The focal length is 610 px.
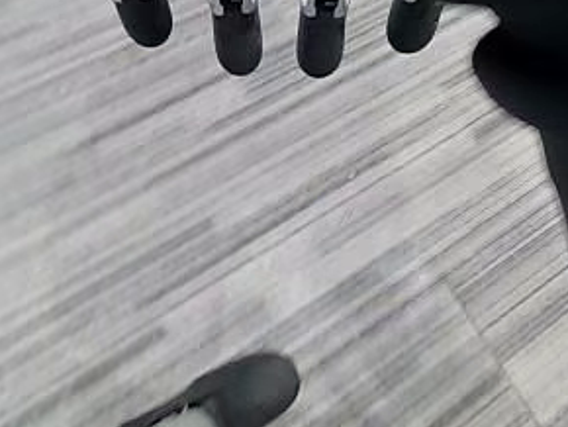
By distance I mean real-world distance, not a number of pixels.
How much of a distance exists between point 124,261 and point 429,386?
0.311m

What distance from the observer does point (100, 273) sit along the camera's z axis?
0.580 metres

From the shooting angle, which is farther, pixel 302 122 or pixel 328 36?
pixel 302 122

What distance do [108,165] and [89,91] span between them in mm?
81

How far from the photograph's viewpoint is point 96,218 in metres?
0.588

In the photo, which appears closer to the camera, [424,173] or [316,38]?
[316,38]

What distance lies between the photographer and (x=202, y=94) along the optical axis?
2.071 feet

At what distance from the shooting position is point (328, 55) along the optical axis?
195mm

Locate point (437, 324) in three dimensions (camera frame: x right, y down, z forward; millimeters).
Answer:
(151, 106, 610)

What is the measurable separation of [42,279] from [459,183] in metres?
0.424

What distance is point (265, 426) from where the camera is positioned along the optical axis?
1.897 ft

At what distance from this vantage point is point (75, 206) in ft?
1.925

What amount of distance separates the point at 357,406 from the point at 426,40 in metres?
0.460

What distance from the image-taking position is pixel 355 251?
0.619 m

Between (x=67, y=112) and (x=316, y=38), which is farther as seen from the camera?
(x=67, y=112)

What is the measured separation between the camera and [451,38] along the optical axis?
68.9cm

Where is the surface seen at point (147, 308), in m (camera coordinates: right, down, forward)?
(-0.125, 0.086, 0.582)

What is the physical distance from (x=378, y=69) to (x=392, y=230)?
0.598ft

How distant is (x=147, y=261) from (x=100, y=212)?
0.065 meters

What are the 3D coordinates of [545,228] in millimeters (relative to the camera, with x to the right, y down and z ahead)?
(278, 14, 651)

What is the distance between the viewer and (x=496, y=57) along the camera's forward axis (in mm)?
75
